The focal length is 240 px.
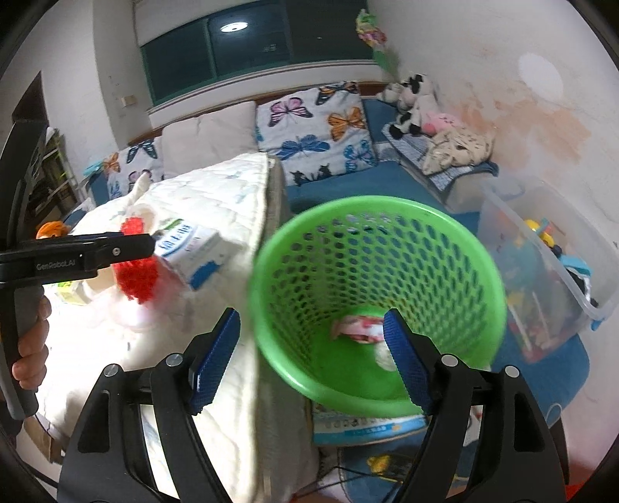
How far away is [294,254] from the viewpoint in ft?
0.958

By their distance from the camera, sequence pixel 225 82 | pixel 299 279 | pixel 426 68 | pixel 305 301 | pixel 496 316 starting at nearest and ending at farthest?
pixel 496 316 → pixel 299 279 → pixel 305 301 → pixel 426 68 → pixel 225 82

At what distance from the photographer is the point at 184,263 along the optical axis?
8.60 inches

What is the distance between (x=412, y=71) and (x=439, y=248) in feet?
4.504

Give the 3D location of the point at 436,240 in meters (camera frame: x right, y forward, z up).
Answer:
(0.170, 0.291, 0.012)

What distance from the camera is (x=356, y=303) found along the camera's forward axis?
0.440 meters

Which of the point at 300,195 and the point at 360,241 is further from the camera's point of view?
the point at 300,195

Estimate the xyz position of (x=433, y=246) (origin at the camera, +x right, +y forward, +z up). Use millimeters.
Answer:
(169, 299, 4)

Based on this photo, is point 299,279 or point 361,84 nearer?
point 299,279

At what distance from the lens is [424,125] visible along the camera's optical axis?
902 millimetres

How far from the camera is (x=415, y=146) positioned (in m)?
0.955

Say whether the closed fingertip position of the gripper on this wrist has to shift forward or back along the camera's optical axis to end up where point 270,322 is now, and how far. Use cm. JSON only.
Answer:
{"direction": "forward", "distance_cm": 7.9}

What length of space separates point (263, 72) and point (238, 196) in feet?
5.698

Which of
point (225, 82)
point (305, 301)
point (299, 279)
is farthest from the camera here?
point (225, 82)

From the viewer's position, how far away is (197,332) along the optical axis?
20.0 cm

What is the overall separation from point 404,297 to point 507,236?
28.8cm

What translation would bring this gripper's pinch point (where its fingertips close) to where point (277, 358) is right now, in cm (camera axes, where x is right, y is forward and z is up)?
(-2.8, 4.3, -4.9)

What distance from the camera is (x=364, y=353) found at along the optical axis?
0.389 metres

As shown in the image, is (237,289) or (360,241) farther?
(360,241)

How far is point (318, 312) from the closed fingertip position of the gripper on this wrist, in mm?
277

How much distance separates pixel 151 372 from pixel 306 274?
10.71 inches

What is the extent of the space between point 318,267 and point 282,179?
0.249 meters

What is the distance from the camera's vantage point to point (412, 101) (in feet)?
3.071

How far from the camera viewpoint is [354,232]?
338mm

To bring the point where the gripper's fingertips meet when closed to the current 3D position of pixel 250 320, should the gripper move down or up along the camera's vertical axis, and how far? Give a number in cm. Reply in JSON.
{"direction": "down", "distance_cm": 2.8}

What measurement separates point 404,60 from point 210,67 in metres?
1.570

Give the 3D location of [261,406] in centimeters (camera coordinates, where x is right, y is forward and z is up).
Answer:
(-3.9, 15.4, -12.2)
